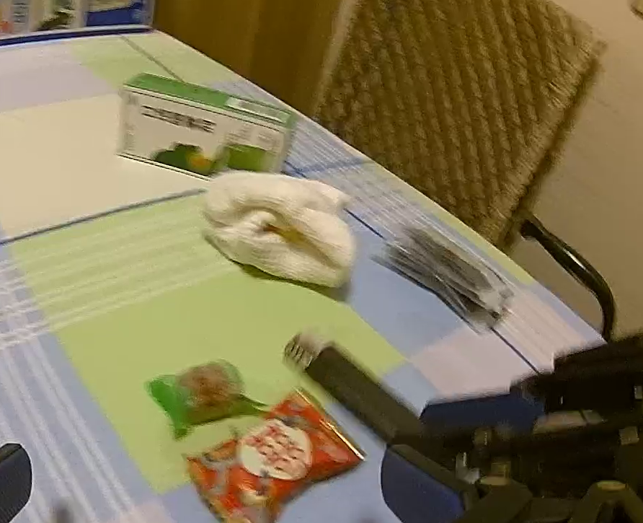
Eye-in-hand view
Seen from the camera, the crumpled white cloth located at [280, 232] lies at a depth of 292 mm.
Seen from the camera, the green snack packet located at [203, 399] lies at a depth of 209 mm.
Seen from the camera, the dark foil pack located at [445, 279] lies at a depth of 320 mm.
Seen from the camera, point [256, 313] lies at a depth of 275 mm.
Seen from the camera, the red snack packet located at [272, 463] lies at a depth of 191 mm.
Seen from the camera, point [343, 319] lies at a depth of 290 mm.
